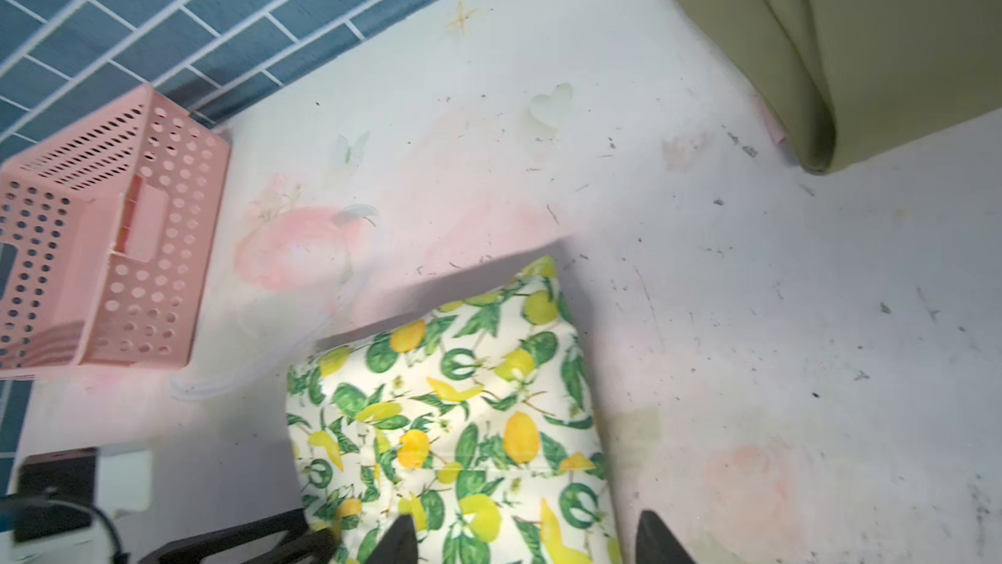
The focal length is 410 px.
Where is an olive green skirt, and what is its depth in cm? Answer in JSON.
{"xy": [911, 26], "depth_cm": 17.1}
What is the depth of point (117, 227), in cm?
34.5
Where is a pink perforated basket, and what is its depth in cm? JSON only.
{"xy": [86, 259], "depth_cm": 53.1}
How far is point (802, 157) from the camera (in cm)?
20.6
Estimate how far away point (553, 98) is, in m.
0.300
